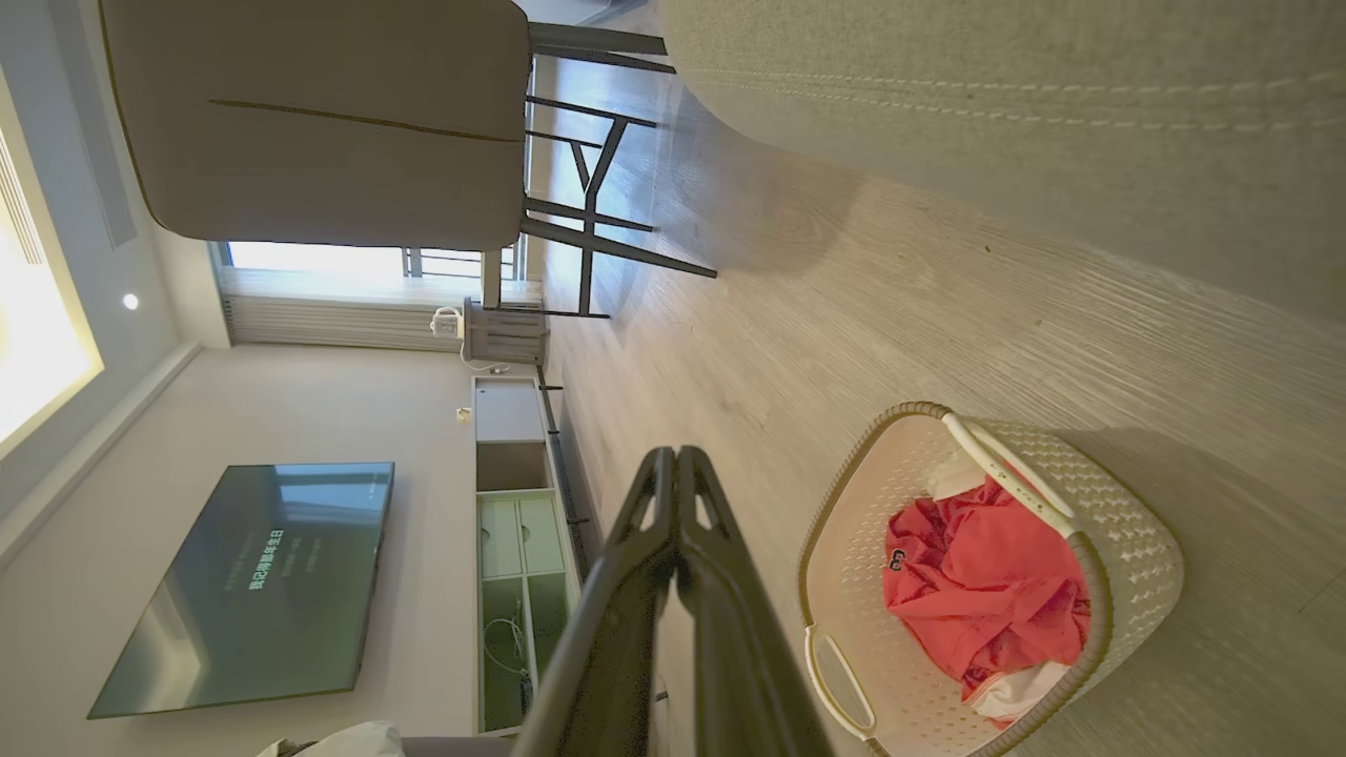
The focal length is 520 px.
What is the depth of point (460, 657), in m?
1.852
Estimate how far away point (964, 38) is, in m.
0.172
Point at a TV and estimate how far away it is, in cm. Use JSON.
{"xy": [255, 618], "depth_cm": 176.9}
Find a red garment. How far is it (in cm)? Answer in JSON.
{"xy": [983, 576], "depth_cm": 43.4}
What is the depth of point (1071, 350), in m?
0.453
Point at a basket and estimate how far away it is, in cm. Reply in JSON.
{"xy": [890, 695], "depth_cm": 49.1}
